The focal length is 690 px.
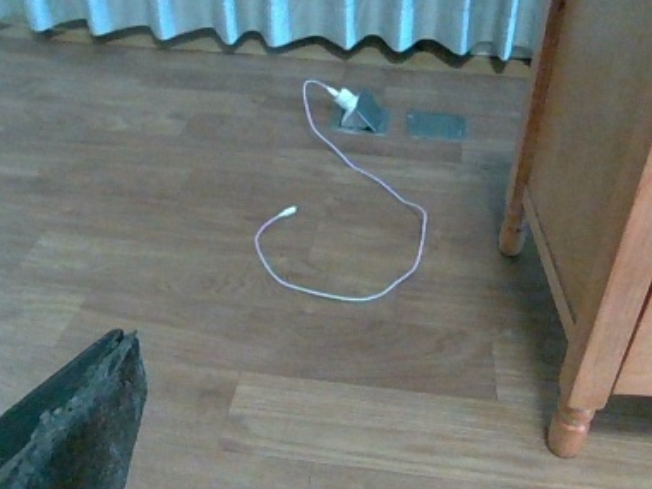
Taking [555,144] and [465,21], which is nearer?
[555,144]

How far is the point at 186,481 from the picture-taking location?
28.22 inches

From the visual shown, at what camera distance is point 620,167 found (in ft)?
1.825

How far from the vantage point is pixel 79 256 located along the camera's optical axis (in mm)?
1035

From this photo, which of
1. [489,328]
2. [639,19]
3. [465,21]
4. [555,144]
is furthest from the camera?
[465,21]

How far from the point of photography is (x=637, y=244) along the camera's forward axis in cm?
53.7

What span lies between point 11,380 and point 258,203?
479 millimetres

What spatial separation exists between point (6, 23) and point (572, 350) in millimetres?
1749

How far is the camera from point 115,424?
0.311 ft

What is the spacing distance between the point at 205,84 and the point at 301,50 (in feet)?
1.057

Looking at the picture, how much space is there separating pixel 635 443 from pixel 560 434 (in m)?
0.107

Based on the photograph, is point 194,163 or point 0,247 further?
point 194,163

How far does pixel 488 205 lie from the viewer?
1161 millimetres

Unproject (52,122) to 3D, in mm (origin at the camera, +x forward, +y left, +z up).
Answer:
(1411, 562, 251)

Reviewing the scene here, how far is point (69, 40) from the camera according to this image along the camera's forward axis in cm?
183.0

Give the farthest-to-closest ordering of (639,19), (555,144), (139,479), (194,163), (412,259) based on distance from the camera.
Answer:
(194,163) > (412,259) > (555,144) > (139,479) > (639,19)

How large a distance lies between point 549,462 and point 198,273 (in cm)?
54.0

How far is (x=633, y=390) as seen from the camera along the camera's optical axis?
64.3cm

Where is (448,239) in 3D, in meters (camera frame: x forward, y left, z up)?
(1.078, -0.194, 0.009)

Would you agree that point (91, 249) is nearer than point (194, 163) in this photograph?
Yes

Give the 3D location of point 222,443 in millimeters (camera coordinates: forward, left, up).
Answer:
(758, 113, -217)

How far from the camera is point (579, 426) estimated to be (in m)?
0.688

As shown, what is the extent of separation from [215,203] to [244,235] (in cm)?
11.0
